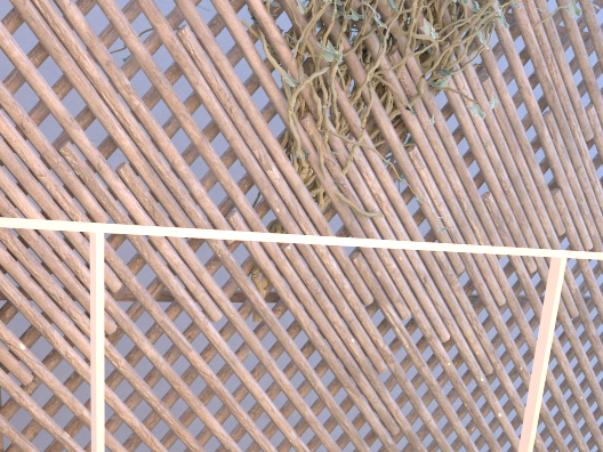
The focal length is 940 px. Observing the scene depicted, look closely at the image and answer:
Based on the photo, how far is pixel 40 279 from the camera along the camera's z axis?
228cm

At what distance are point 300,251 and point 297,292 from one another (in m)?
0.11

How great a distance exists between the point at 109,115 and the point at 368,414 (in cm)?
113

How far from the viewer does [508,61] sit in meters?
3.14

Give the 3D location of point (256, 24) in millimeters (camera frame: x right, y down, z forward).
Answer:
(-115, -451, 2673)

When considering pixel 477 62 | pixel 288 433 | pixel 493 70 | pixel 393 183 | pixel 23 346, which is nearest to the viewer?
pixel 23 346

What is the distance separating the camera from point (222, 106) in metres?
2.57

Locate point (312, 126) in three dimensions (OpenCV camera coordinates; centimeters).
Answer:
(3, -23, 271)

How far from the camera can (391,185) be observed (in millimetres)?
2881

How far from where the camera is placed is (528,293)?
10.7ft

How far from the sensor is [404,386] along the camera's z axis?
2.97 m

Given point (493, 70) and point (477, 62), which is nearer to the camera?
point (493, 70)

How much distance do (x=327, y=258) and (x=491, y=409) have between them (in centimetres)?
89

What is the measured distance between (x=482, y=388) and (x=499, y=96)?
2.78ft

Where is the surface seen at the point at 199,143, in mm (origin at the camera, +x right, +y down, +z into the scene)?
(-248, -181, 2518)

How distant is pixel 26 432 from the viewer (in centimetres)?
231

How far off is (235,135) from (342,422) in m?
0.85

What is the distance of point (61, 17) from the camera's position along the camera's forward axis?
7.59 ft

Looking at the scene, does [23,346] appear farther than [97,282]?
Yes

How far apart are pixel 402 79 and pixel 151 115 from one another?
0.77 m

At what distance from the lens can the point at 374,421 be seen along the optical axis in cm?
290

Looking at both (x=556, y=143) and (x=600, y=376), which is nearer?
(x=556, y=143)

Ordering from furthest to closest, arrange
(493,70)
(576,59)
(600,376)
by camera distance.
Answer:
(600,376) → (576,59) → (493,70)
